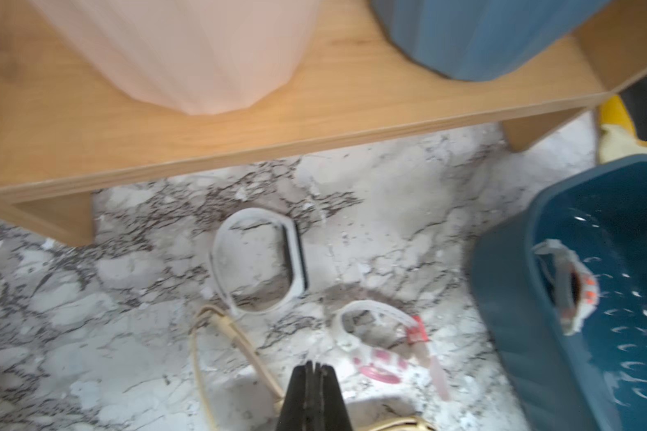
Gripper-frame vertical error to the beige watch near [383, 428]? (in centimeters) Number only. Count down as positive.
9.6
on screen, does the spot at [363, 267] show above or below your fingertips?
above
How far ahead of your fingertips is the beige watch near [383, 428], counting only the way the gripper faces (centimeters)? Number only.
3.6
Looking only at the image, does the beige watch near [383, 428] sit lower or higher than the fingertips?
lower
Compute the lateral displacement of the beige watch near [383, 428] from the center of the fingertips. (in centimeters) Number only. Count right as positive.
4.6
